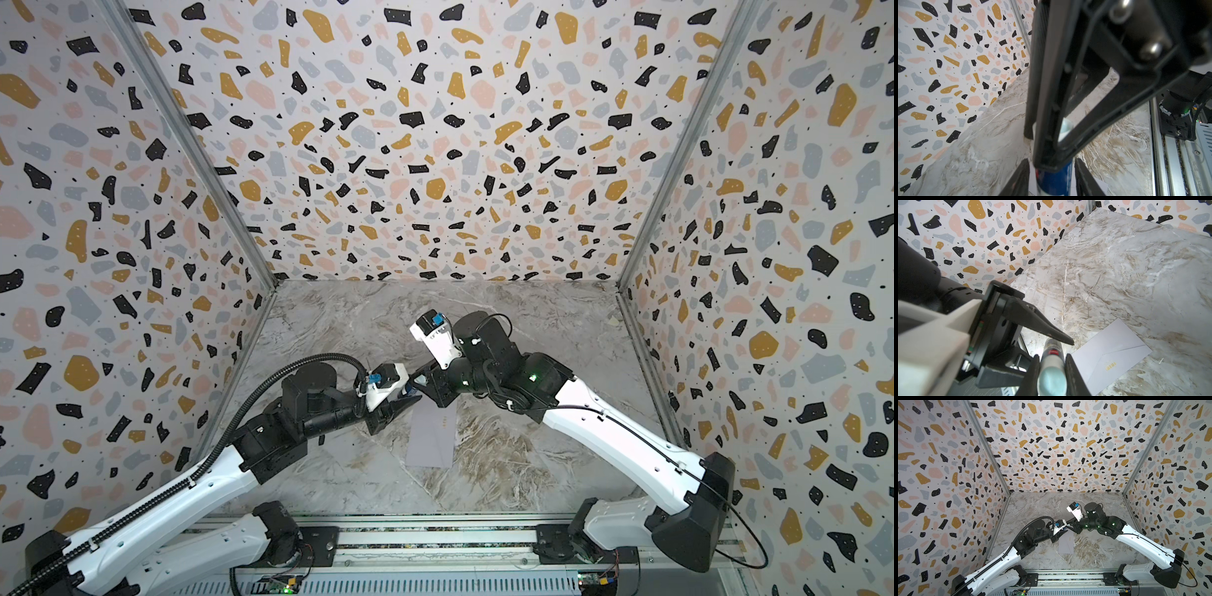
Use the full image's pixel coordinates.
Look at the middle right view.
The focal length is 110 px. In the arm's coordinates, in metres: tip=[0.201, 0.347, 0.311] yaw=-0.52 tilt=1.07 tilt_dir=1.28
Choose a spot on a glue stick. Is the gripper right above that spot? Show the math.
Glue stick: pixel (1052, 352)
Going straight down, the gripper lands at: (1051, 359)
Gap right in the picture ≈ 0.000 m
Gap up in the picture ≈ 0.004 m
Picture right, in the arm's axes = (cos(yaw), sin(yaw)) = (cos(-0.52), sin(-0.52)) = (0.868, -0.497)
Picture up, in the arm's axes = (-sin(yaw), cos(yaw)) = (0.497, 0.868)
Move = gap right * picture right + gap up * picture up = 0.000 * (0.868, -0.497) + 0.004 * (0.497, 0.868) = (0.002, 0.003) m
New position = tip + move = (0.201, 0.347) + (0.002, 0.003) = (0.203, 0.350) m
Distance to move = sqrt(0.002^2 + 0.003^2) = 0.004 m
Lined up (within 0.02 m)? 0.004 < 0.02, so yes
